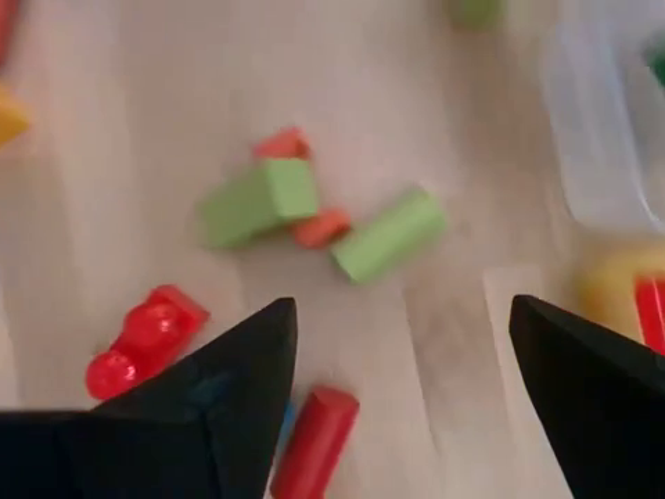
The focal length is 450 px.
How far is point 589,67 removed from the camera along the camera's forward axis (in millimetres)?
260

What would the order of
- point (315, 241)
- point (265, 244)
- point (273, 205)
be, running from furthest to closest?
point (265, 244), point (315, 241), point (273, 205)

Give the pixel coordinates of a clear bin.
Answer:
[611,153]

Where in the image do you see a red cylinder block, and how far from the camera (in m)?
(313,444), 0.239 m

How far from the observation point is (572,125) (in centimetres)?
25.9

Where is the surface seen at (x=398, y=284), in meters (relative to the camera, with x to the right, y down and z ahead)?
(0.039, 0.021, 0.264)

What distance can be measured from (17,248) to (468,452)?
0.29 m

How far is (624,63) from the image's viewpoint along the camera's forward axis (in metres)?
0.26

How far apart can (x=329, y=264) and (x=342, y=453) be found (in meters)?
0.11

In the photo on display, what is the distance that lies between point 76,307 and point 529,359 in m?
0.27

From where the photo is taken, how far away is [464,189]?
0.863 feet

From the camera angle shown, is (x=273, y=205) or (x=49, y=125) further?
(x=49, y=125)

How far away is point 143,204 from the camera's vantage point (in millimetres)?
277

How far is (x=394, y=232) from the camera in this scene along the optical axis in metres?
0.24

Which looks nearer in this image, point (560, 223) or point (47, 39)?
point (560, 223)

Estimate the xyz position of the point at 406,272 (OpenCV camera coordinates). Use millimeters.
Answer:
(44, 13, 264)

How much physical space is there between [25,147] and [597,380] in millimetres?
323

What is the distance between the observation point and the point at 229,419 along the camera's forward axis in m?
0.07

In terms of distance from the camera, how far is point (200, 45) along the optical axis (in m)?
0.28
